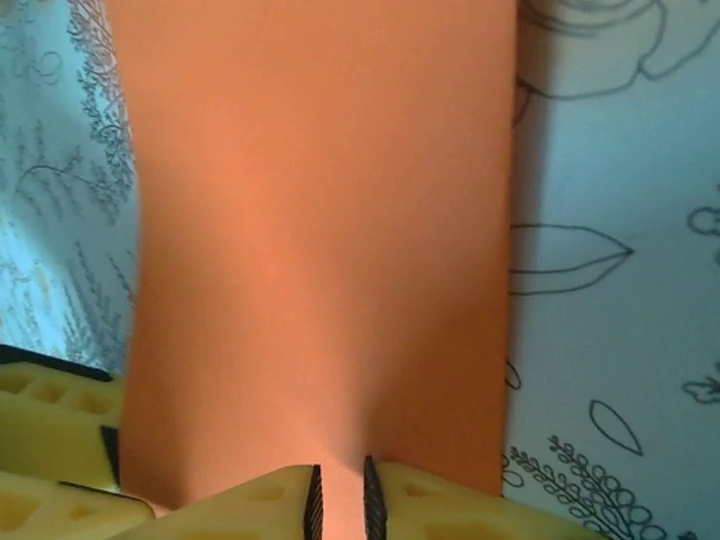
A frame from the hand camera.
What's the along-axis gap between the gripper tips and the bright orange paper sheet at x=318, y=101 in m?
0.011 m.
sideways move needed to align with the bright orange paper sheet in m?
0.004 m left.
How far vertically does the bright orange paper sheet sit from the gripper's forward line, in the gripper's own frame in m?
0.063 m up.
